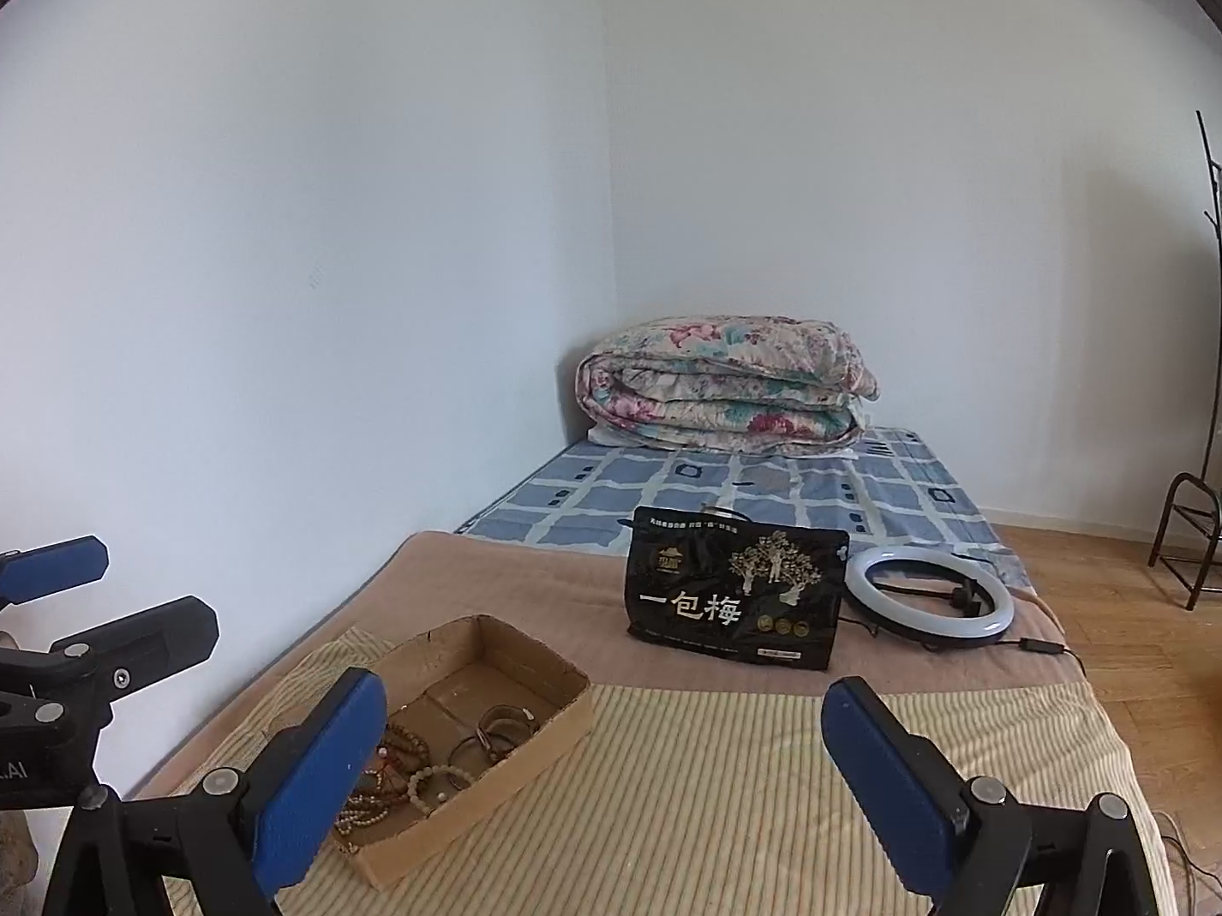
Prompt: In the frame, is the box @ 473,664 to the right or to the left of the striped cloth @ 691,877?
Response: Left.

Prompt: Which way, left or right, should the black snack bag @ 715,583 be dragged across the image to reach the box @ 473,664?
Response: Left.

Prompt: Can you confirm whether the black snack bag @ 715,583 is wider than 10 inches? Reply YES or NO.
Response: NO.

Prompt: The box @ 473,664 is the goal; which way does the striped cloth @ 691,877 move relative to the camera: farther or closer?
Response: Farther.

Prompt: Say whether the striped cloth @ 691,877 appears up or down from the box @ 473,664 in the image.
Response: Down.

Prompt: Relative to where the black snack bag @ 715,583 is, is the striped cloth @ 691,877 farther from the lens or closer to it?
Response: Closer.

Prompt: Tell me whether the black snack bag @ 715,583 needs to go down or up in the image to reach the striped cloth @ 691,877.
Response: Down.

